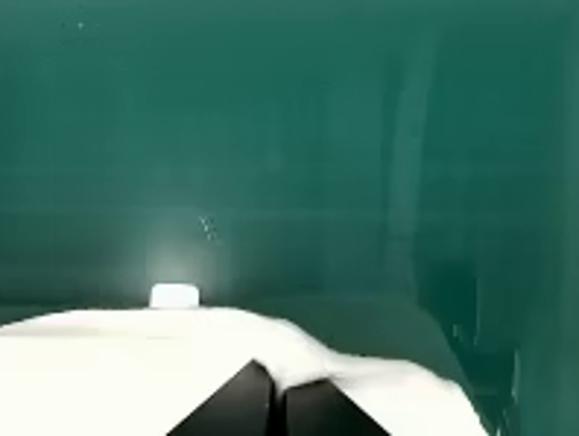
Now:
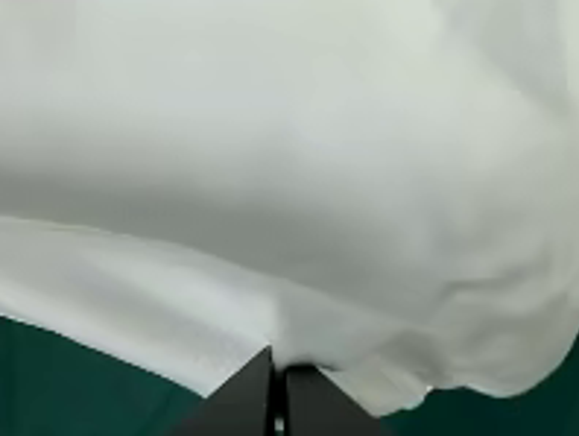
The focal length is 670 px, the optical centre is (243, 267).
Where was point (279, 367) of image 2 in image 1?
on the gripper
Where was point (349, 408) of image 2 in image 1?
on the gripper
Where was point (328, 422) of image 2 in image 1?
on the gripper
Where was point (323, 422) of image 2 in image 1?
on the gripper
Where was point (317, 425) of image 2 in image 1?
on the gripper
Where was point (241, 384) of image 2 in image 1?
on the gripper
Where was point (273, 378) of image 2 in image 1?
on the gripper
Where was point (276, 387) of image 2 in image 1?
on the gripper
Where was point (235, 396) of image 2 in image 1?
on the gripper
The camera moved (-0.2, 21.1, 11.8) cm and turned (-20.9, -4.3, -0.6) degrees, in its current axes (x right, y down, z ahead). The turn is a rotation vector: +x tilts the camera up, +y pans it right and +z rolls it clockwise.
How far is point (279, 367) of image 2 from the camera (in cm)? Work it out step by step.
Same point in image 1: it moves with the camera, so can't triangulate
Estimated depth: about 15.2 cm
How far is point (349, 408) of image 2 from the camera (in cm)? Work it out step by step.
Same point in image 1: it moves with the camera, so can't triangulate
Estimated depth: about 12.7 cm
